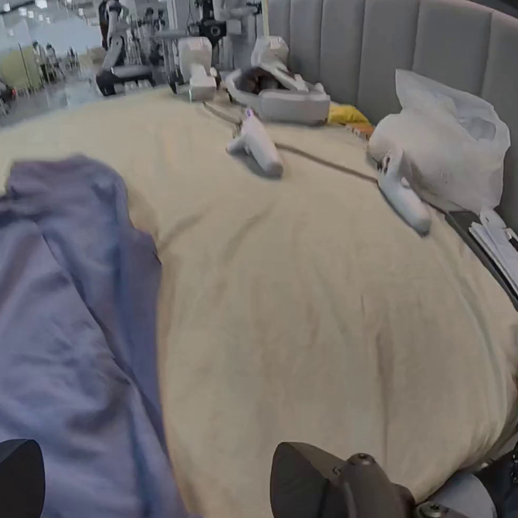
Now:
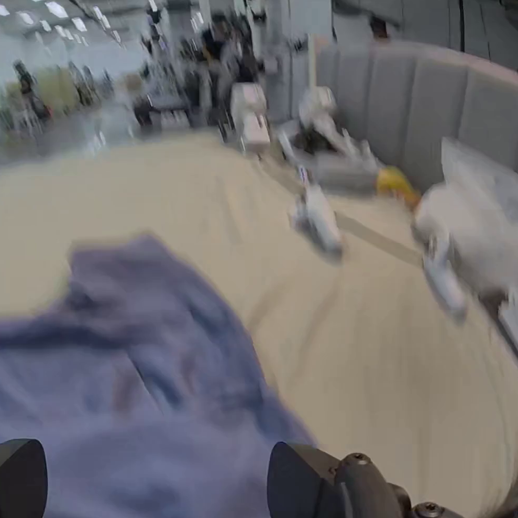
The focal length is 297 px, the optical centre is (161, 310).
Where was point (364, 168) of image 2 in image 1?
[310, 98]
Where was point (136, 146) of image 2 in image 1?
[87, 104]
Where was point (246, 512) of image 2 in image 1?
[146, 439]
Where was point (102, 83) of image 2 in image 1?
[67, 59]
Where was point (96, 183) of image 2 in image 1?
[39, 142]
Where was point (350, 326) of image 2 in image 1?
[286, 238]
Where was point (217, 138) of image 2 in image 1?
[166, 90]
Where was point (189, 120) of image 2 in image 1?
[154, 87]
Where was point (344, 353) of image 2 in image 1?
[277, 264]
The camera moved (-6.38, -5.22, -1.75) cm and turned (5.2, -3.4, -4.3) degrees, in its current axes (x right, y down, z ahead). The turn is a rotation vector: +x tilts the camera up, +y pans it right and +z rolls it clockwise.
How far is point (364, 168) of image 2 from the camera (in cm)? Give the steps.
Same point in image 1: (310, 98)
Lens distortion: too large to triangulate
Depth ≈ 46.0 cm
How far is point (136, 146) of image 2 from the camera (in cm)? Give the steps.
Same point in image 1: (87, 104)
Lens distortion: too large to triangulate
Depth ≈ 84.5 cm
